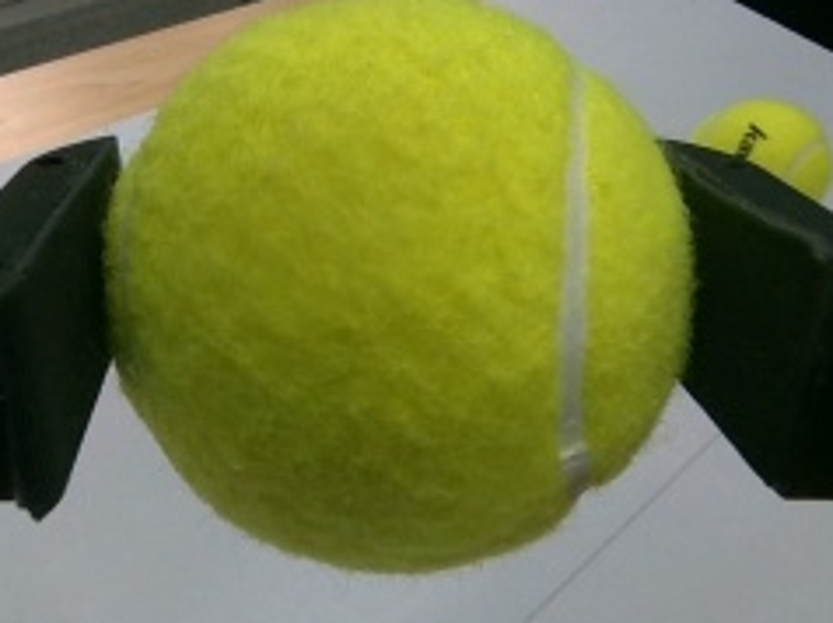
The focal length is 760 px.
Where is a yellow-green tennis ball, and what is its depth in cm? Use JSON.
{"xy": [768, 131], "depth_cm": 34.9}
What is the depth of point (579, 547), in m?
0.264
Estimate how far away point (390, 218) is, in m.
0.071
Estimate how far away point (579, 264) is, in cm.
7.2
